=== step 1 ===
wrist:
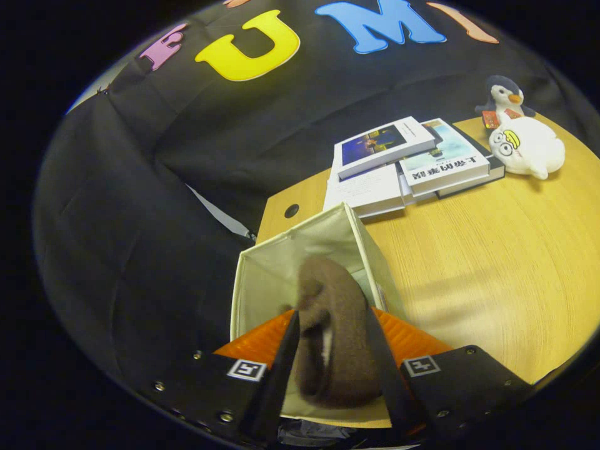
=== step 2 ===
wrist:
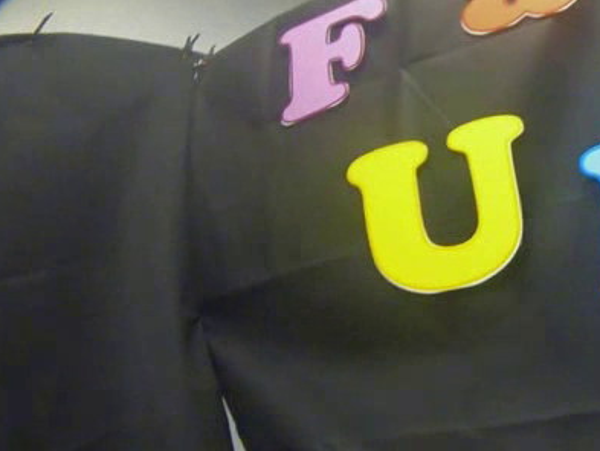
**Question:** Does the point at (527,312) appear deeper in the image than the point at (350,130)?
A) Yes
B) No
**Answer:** B

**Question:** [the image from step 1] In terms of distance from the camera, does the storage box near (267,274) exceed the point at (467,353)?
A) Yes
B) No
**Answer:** A

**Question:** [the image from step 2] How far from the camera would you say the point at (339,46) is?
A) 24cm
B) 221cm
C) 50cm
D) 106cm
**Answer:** D

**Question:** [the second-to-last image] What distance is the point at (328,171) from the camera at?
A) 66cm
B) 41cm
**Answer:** A

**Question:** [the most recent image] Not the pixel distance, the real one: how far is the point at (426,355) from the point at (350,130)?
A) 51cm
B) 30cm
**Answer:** A

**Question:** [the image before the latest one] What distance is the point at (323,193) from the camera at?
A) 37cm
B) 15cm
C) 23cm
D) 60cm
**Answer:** D

